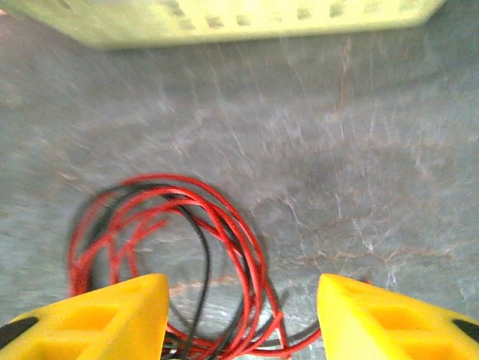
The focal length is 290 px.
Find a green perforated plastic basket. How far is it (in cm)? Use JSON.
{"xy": [99, 22], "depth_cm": 14.3}
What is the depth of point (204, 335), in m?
0.17
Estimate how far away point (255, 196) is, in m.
0.17
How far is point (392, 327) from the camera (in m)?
0.07
